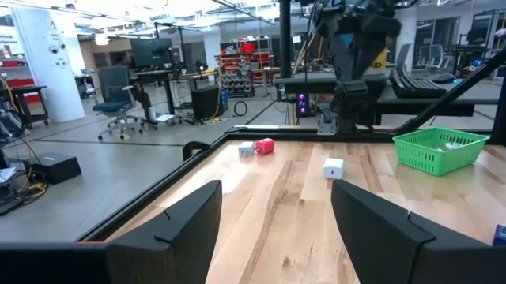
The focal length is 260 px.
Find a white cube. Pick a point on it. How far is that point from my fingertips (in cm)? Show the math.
Where the fingertips would meet: pixel (279, 189), depth ~ 11.0 cm
White cube: pixel (334, 164), depth ~ 52.2 cm
Forward = object depth - fingertip depth = 52.2 - 11.0 = 41.2 cm
Right of the fingertips ~ 15.2 cm
Down from the fingertips ~ 2.2 cm
Straight-line distance = sqrt(forward**2 + right**2 + down**2) = sqrt(41.2**2 + 15.2**2 + 2.2**2) = 44.0 cm
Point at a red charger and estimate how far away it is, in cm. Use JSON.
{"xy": [264, 145], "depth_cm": 67.4}
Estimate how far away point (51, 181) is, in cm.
266.1
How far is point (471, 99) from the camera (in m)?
0.791
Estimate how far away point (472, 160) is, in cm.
52.6
